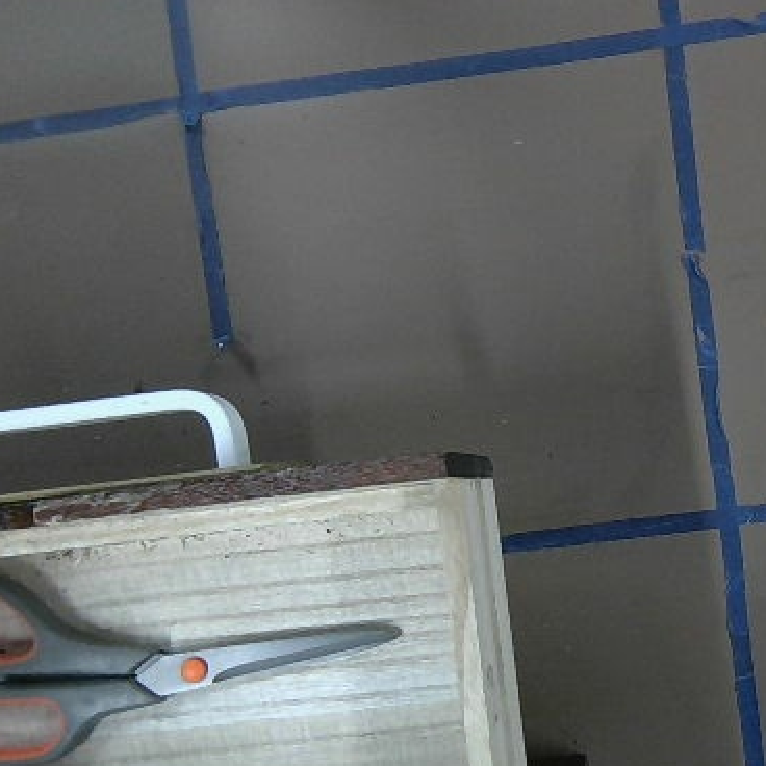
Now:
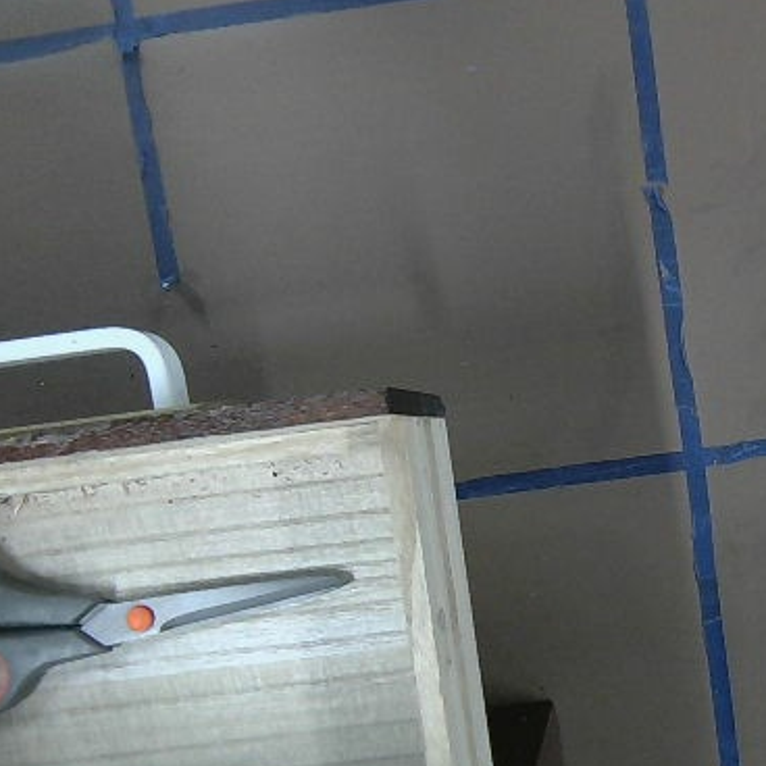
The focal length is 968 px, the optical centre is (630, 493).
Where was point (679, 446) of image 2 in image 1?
[714, 504]
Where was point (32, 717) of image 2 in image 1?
[84, 765]
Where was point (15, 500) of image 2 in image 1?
[77, 553]
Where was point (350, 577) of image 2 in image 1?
[399, 632]
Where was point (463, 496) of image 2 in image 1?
[504, 552]
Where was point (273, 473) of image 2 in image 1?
[327, 530]
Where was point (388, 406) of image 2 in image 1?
[446, 469]
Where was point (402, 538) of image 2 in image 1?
[455, 595]
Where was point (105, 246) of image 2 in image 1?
[162, 307]
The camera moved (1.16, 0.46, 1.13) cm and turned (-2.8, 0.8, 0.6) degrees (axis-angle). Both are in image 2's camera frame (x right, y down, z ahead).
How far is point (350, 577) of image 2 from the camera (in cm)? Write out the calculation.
In image 1: (399, 632)
Lens distortion: small
With the camera's turn undone = (399, 632) rotated by (2.8, -0.8, -0.6) degrees = (387, 587)
Parallax in x = 387 − 350 = 37 px
Pixels from centre = 387 − 630 = -243 px
Depth = (focal length × move right − pixels from centre × move ahead) ÷ parallax = (968 × 1.16 − (-243) × 1.13) ÷ 37 = (1122.88 − (-274.59)) ÷ 37 = 1397.47 ÷ 37 = 37.8 cm
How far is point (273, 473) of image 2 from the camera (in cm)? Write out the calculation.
In image 1: (327, 530)
Lens distortion: small
With the camera's turn undone = (327, 530) rotated by (2.8, -0.8, -0.6) degrees = (312, 486)
Parallax in x = 312 − 273 = 39 px
Pixels from centre = 312 − 630 = -318 px
Depth = (focal length × move right − pixels from centre × move ahead) ÷ parallax = (968 × 1.16 − (-318) × 1.13) ÷ 39 = (1122.88 − (-359.34)) ÷ 39 = 1482.22 ÷ 39 = 38.0 cm
